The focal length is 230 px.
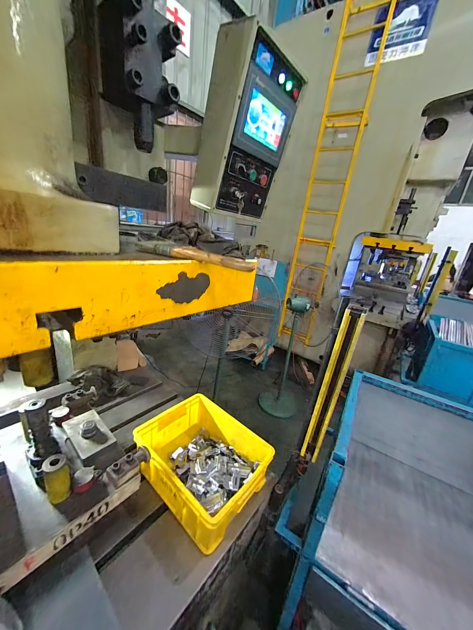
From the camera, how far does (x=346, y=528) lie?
0.885 metres

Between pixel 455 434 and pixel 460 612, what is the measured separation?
57.6 cm

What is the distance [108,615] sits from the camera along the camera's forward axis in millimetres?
436

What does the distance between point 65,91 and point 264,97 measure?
1.675 ft

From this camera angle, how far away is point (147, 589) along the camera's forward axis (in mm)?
479

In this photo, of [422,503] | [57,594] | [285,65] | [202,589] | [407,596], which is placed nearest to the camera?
[57,594]

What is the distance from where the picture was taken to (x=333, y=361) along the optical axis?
0.628 metres

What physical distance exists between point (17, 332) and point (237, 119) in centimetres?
64.2

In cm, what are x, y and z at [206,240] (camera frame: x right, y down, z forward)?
(-5.8, -14.4, 45.5)

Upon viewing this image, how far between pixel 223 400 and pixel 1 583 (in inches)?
95.99

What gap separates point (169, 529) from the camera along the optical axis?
0.586m

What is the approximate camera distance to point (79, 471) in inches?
20.68

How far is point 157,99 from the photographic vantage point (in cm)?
48.2

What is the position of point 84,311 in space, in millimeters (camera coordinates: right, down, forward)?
(-169, -3, 260)

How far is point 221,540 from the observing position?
55.7 cm

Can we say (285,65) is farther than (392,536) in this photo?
No

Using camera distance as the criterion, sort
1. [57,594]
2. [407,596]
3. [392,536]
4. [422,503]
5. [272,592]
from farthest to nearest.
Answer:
[272,592]
[422,503]
[392,536]
[407,596]
[57,594]

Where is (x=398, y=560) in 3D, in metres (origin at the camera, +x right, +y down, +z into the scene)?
(0.568, 0.861, 0.819)

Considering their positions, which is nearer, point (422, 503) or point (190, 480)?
point (190, 480)

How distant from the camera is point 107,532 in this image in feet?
1.833

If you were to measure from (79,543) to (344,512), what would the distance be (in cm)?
92.1

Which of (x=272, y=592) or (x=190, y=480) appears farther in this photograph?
(x=272, y=592)

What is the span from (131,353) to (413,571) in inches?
76.13
